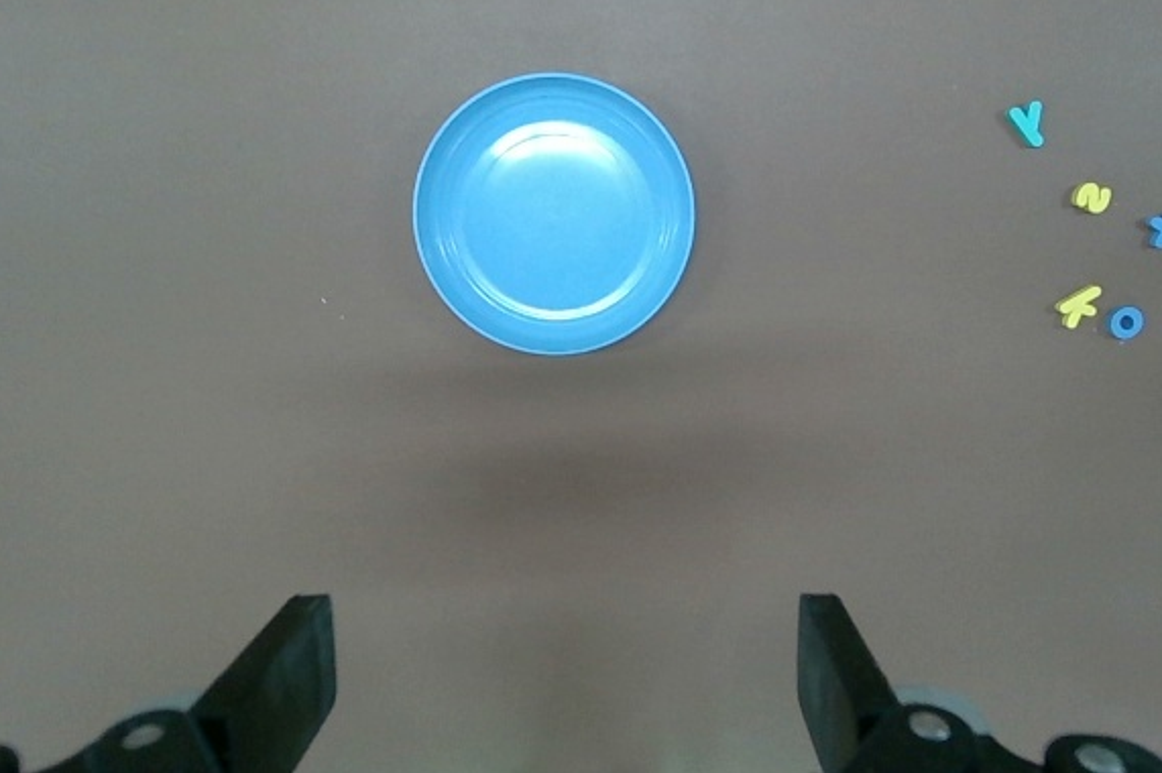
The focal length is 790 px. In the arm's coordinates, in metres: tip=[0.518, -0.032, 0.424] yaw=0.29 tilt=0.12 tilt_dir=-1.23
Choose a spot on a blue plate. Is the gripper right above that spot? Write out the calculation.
Blue plate: pixel (552, 194)
Going straight down, the gripper lands at: (600, 280)
Offset right in the picture ≈ -0.033 m
Offset up in the picture ≈ 0.063 m
Picture right, in the arm's axes = (cos(yaw), sin(yaw)) = (cos(0.29), sin(0.29)) = (0.958, 0.286)
Picture up, in the arm's axes = (-sin(yaw), cos(yaw)) = (-0.286, 0.958)
Move = offset right · picture right + offset up · picture up = -0.033 · (0.958, 0.286) + 0.063 · (-0.286, 0.958) = (-0.050, 0.051) m
Goal = tip + move = (0.518, -0.032) + (-0.050, 0.051) = (0.468, 0.019) m
Length of the move = √((-0.050)² + 0.051²) = 0.071 m
Lined up (within 0.02 m)? 0.071 ≥ 0.02, so no
